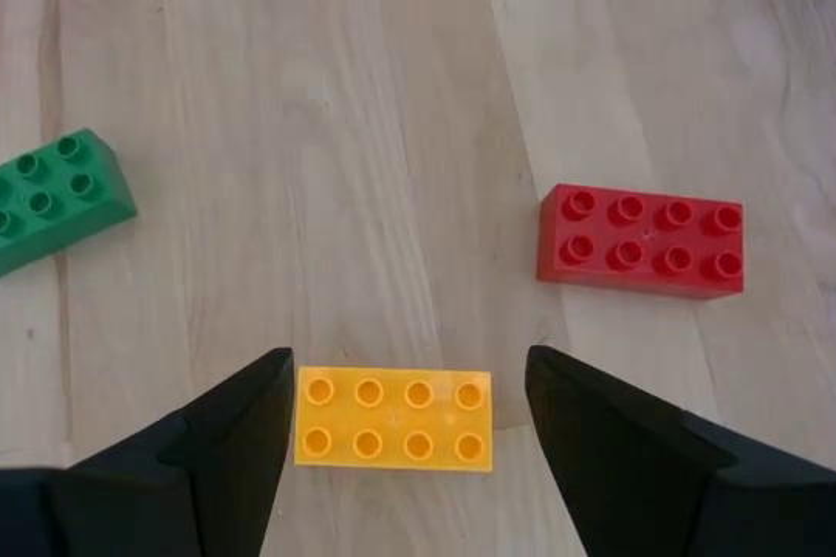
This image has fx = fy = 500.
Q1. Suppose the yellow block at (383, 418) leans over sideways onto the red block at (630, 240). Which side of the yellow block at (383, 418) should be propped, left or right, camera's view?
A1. Right.

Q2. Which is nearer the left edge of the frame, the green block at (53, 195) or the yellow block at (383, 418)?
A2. The green block.

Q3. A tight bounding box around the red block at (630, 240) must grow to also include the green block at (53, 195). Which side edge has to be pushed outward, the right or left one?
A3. Left.

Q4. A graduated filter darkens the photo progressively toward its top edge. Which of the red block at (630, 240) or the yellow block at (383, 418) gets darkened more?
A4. The red block.

